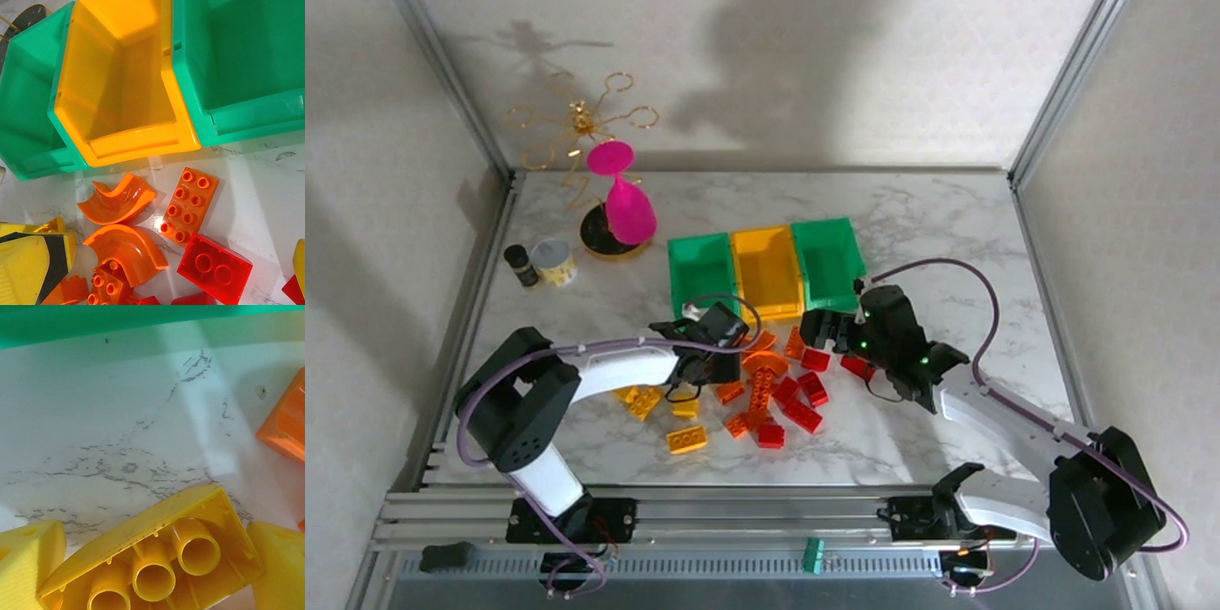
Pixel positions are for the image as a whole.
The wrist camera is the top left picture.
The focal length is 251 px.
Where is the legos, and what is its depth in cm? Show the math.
Pixel: (188, 203)
Opposite edges: (173, 241), (203, 172)
Apparent span = sqrt((203 - 173)^2 + (241 - 172)^2) = 75 px
Actual span: about 6.2 cm
Distance = focal length * actual span / apparent span = 251 * 6.2 / 75 = 20.7 cm
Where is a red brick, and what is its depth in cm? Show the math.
Pixel: (214, 267)
Opposite edges: (184, 254), (244, 286)
Apparent span = sqrt((244 - 184)^2 + (286 - 254)^2) = 68 px
Actual span: about 4.7 cm
Distance = focal length * actual span / apparent span = 251 * 4.7 / 68 = 17.3 cm
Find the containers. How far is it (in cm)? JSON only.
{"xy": [138, 143], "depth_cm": 22.4}
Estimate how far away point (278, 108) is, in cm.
17.0
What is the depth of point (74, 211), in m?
0.289
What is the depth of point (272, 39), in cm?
22.7
